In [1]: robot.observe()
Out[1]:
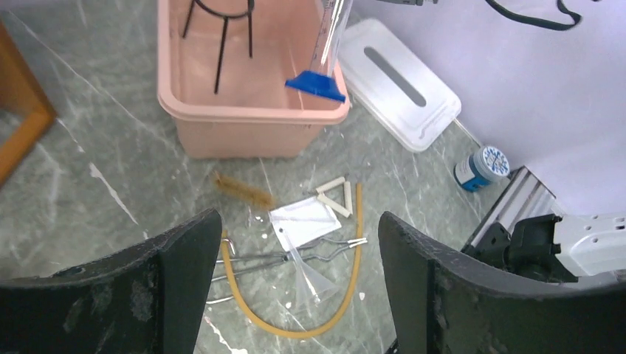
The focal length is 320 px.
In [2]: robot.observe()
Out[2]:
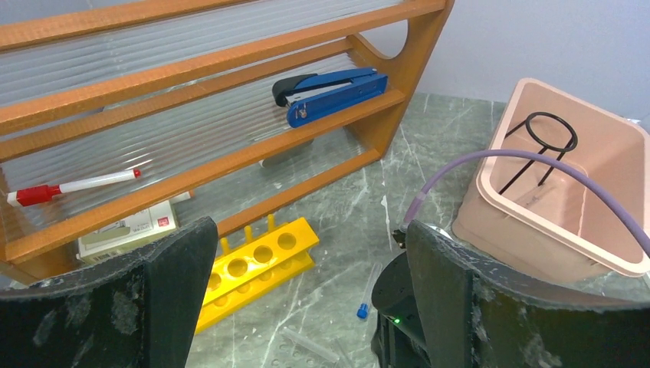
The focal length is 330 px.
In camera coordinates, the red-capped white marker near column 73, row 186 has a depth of 32cm.
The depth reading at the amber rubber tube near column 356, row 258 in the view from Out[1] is 46cm.
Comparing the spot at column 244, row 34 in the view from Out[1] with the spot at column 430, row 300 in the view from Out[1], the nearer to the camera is the spot at column 430, row 300 in the view from Out[1].
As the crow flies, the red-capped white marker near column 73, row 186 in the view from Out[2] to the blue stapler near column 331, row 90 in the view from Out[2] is 30cm.
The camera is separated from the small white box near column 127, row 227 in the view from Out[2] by 42cm.
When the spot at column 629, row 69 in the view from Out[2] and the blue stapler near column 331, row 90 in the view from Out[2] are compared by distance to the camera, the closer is the blue stapler near column 331, row 90 in the view from Out[2].
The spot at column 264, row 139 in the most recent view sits 41cm from the camera.
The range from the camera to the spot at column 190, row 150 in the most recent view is 38cm.
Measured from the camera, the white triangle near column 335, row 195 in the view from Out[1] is 50cm away.
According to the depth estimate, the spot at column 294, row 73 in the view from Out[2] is 47cm from the camera.
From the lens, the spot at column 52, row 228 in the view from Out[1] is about 36cm away.
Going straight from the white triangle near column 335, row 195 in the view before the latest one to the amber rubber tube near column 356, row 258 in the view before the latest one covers 10cm.
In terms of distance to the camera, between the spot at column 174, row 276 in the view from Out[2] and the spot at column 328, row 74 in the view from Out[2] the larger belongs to the spot at column 328, row 74 in the view from Out[2].
